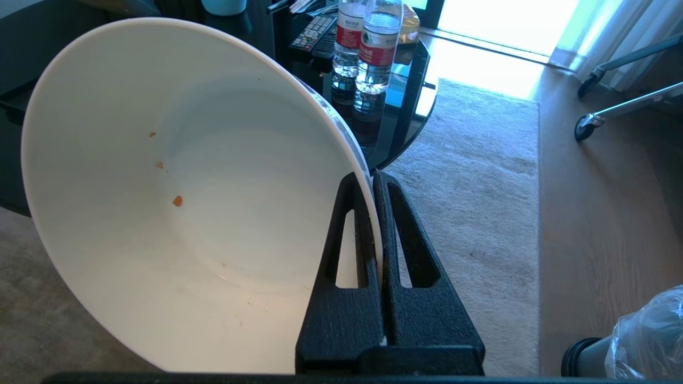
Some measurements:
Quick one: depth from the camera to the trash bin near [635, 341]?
About 60.2 centimeters.
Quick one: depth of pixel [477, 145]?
About 127.8 centimeters.
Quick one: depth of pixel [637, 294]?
About 93.1 centimeters.
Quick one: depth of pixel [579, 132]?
About 133.7 centimeters.
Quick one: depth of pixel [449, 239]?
About 99.3 centimeters.
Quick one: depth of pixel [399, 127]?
About 61.5 centimeters.
